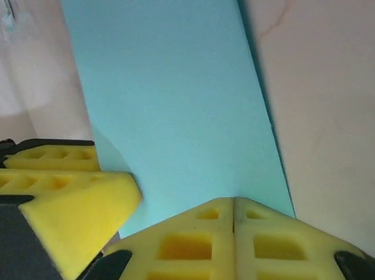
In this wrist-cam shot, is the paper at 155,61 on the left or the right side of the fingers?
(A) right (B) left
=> (B)
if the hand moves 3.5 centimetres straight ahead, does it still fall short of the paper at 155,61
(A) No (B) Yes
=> (A)
